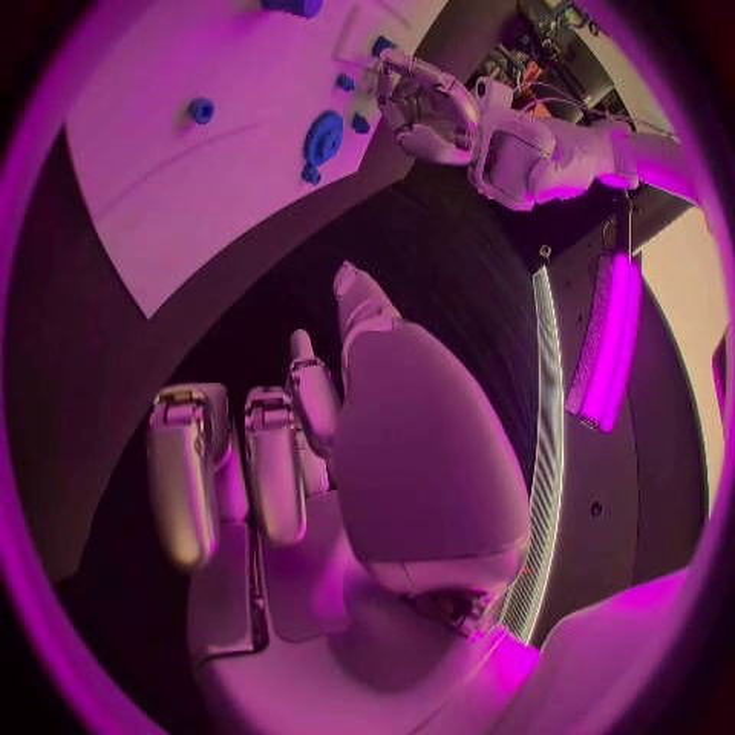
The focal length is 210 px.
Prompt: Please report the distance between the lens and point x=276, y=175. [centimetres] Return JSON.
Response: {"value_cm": 18.4}

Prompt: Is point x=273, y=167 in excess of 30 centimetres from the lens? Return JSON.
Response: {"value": false}

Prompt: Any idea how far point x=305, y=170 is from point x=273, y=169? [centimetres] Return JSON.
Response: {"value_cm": 5.5}

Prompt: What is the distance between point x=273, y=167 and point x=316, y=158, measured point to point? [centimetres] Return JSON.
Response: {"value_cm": 5.8}

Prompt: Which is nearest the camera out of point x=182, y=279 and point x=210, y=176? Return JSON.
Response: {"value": "point x=210, y=176"}

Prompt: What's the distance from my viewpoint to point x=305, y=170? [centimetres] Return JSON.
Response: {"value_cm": 21.3}

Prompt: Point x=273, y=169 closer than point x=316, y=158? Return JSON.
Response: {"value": true}

